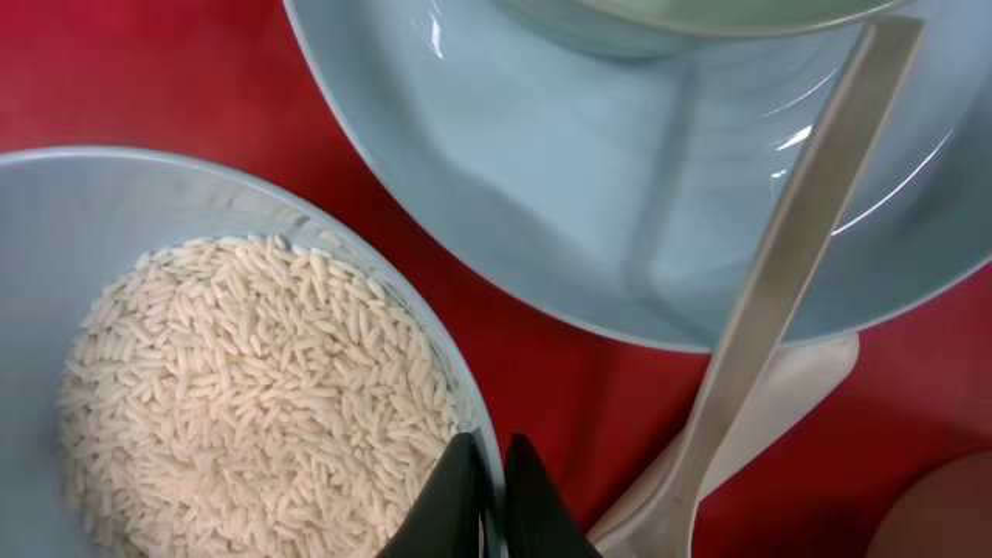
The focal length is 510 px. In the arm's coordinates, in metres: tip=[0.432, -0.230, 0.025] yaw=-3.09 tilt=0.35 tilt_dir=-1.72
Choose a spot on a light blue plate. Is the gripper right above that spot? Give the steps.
Light blue plate: at (586, 169)
Where the gripper would land: (484, 406)
Gap right in the picture ≈ 0.022 m
Gap up in the picture ≈ 0.057 m
Picture right, in the arm's axes = (cos(yaw), sin(yaw)) = (cos(-3.09), sin(-3.09)) = (-0.999, -0.052)
Picture up, in the arm's axes = (-sin(yaw), cos(yaw)) = (0.052, -0.999)
Move = gap right * picture right + gap up * picture up = 0.022 * (-0.999, -0.052) + 0.057 * (0.052, -0.999) = (-0.019, -0.058) m
New position = tip + move = (0.432, -0.230) + (-0.019, -0.058) = (0.413, -0.288) m
Length of the move = sqrt((-0.019)^2 + (-0.058)^2) = 0.061 m
Lined up (within 0.02 m)? 0.061 >= 0.02, so no
